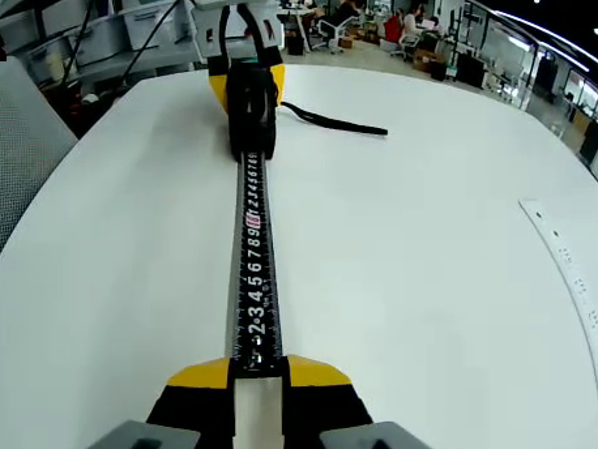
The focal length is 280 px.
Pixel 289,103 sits 337 mm from the camera.
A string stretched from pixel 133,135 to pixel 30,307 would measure 250 mm.
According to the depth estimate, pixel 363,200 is 232 mm from the camera.
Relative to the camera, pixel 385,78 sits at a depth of 524 mm.
